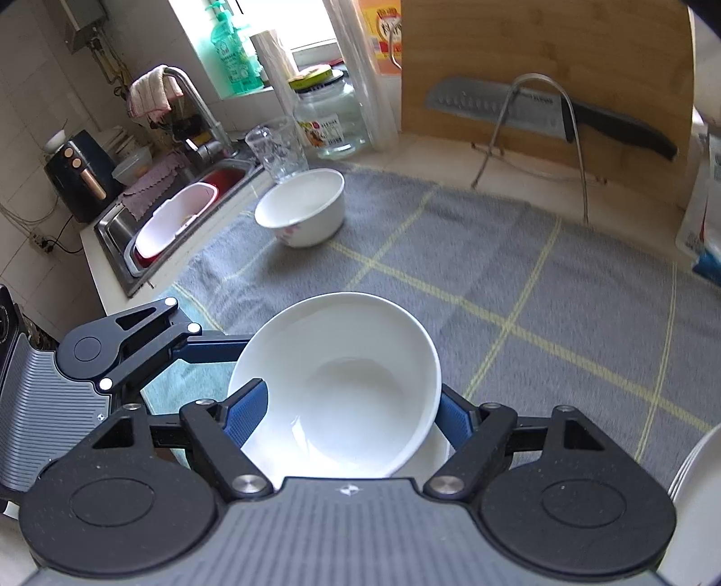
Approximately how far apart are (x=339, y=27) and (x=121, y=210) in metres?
0.872

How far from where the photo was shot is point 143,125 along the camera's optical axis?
965mm

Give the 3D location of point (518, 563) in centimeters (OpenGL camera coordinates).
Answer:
(2.5, -3.9, -3.4)

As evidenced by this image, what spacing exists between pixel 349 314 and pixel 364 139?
0.436 meters

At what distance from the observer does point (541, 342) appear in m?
0.237

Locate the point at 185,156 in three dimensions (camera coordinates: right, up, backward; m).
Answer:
(-0.524, 0.475, -0.933)

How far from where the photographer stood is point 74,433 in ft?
0.358

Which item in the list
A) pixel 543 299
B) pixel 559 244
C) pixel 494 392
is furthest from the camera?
pixel 559 244

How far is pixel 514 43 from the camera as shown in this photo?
243 mm

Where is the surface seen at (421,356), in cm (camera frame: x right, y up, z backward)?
(2.9, -2.1, -13.2)

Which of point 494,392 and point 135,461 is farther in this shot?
point 494,392

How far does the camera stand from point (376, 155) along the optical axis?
0.484 metres

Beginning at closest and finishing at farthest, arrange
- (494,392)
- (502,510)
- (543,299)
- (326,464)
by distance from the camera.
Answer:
(502,510), (326,464), (494,392), (543,299)

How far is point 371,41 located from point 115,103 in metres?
1.444

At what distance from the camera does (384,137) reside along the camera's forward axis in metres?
0.474

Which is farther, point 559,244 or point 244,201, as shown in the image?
point 244,201

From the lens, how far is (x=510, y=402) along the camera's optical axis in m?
0.218

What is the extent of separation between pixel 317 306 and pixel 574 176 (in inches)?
15.15

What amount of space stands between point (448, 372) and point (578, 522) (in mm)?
214

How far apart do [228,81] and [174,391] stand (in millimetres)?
789

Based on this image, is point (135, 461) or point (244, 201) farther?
point (244, 201)

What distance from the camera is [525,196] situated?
1.108 feet

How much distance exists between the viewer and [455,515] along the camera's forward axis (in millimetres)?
47
